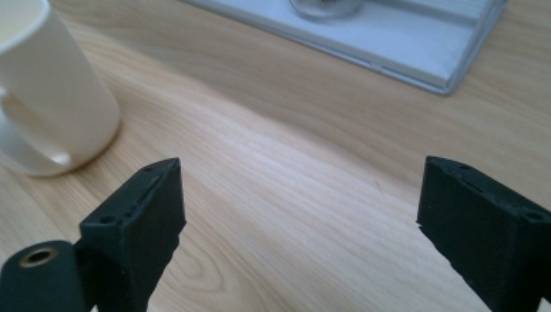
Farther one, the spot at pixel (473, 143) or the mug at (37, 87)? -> spot at pixel (473, 143)
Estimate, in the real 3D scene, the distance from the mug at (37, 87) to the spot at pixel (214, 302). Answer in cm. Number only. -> 15.1
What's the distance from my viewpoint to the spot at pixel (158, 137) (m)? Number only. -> 0.233
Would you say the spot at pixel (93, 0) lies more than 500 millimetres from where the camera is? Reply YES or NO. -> NO
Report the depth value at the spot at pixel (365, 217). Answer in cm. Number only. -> 18.3
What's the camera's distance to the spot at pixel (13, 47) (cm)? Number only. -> 15.2
